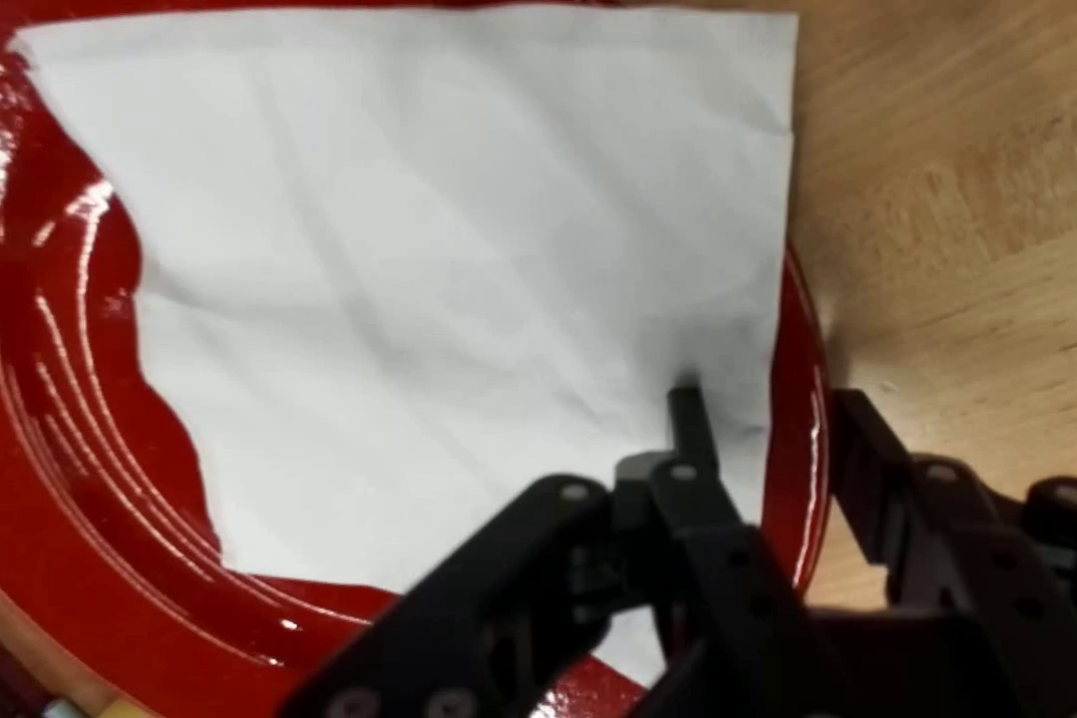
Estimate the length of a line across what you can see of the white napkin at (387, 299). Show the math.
True size ≈ 15.6 cm
Edge pixels: (137, 303), (777, 293)
Apparent size = √((777 - 137)² + (303 - 293)²) = 640 px
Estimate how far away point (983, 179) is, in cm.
15.2
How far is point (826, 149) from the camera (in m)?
0.156
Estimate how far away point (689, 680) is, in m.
0.083
